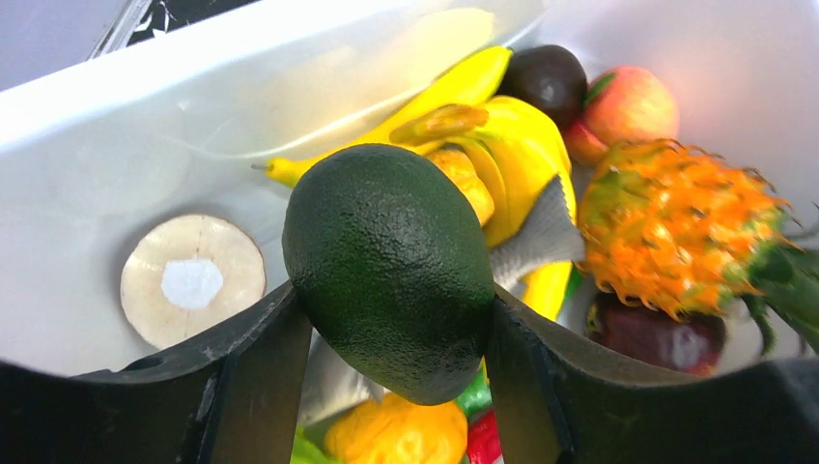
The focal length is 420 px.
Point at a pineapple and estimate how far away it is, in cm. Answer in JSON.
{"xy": [681, 217], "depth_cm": 21.6}
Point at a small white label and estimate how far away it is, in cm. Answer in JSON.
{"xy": [191, 275], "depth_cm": 23.2}
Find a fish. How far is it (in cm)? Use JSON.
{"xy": [547, 242], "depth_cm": 24.2}
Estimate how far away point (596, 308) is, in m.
0.294
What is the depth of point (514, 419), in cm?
10.4
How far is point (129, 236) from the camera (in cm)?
22.8
